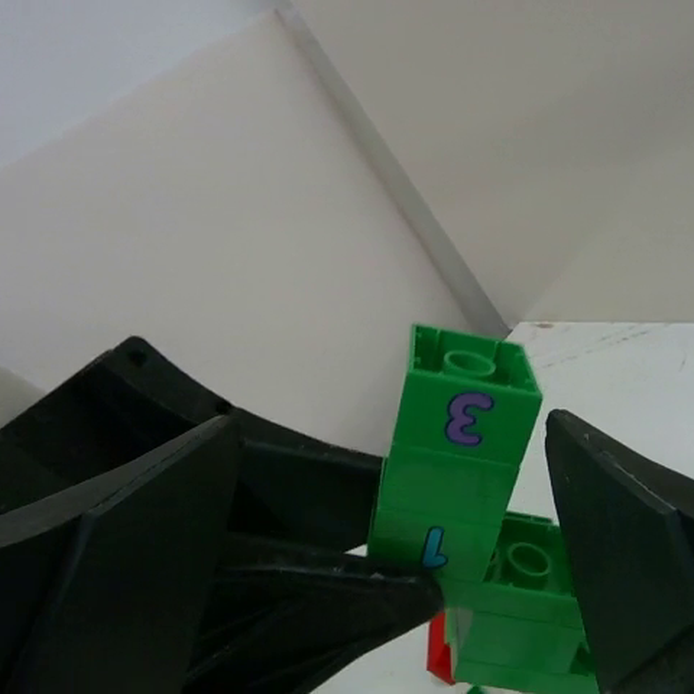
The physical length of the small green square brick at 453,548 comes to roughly 1.2 inches.
